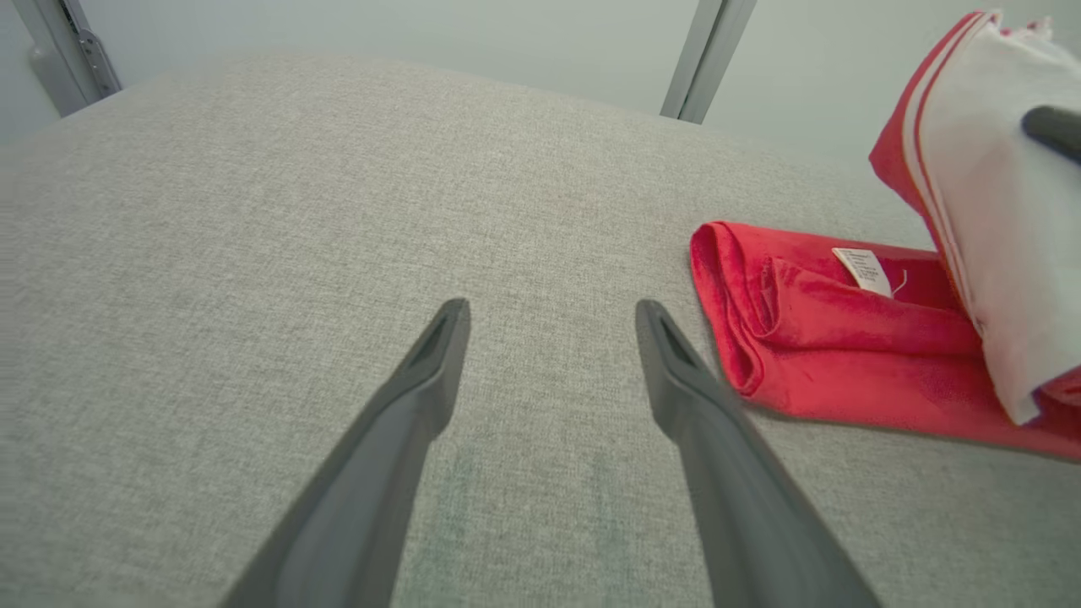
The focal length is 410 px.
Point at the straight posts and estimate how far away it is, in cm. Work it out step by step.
Pixel: (701, 61)
Edge pixels: (683, 47), (727, 65)
Apparent span = sqrt((727 - 683)**2 + (65 - 47)**2) = 48 px
Actual span ~ 7.4 cm
Depth = focal length * actual span / apparent span = 410 * 7.4 / 48 = 63.2 cm
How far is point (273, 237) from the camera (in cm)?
18.9
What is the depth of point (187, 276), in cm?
16.8
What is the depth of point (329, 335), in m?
0.16
